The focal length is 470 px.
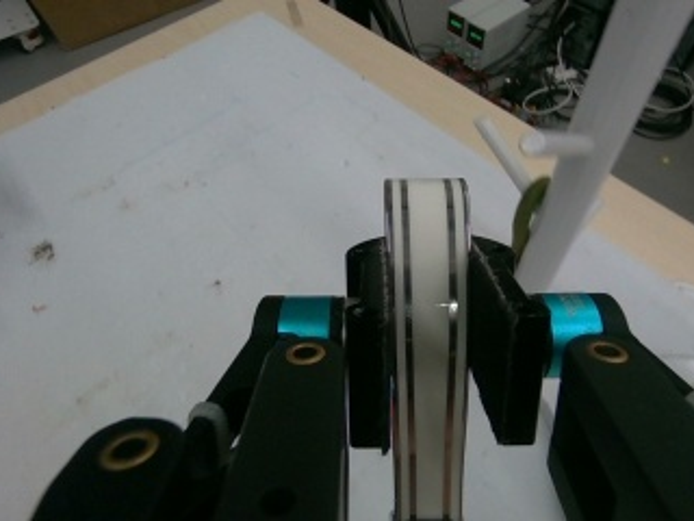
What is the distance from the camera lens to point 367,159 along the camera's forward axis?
0.427 m

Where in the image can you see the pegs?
(558,140)

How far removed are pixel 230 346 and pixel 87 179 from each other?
23.4 centimetres

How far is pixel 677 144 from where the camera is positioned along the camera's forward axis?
4.037 feet

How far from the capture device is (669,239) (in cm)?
37.4

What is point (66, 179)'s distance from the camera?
45.1cm

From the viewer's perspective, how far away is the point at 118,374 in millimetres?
336

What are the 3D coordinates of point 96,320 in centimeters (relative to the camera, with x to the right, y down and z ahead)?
(-18.6, 4.4, 36.3)

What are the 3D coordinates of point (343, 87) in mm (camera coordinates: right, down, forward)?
(-3, -179, 488)

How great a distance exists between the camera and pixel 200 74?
52.2cm

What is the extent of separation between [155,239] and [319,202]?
0.457 ft

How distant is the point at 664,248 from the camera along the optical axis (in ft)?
1.210

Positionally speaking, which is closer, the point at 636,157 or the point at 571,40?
the point at 636,157

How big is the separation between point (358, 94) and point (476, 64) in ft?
3.666

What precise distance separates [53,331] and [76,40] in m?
1.718

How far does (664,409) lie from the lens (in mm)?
55

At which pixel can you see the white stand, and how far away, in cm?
[612,120], 14.8 cm

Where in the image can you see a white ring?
(423, 218)

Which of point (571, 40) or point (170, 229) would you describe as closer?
point (170, 229)
